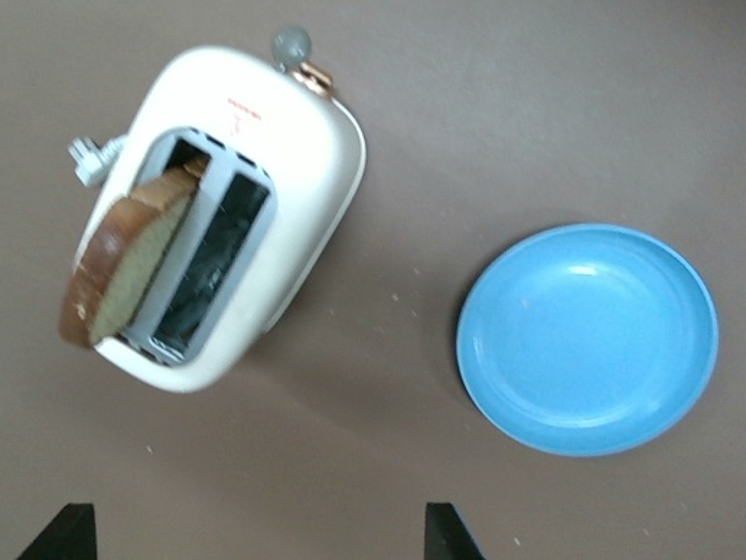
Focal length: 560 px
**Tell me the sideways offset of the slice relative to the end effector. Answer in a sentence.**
The lateral move that lines the hand up with the slice is 0.079 m to the left.

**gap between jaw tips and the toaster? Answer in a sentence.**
From the end effector fingertips to the toaster it is 0.221 m.

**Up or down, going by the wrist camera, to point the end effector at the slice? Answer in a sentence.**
Per the wrist feed, pointing the jaws at the slice needs a move up.

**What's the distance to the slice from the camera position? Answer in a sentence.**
Relative to the camera, the slice sits at a depth of 0.286 m.

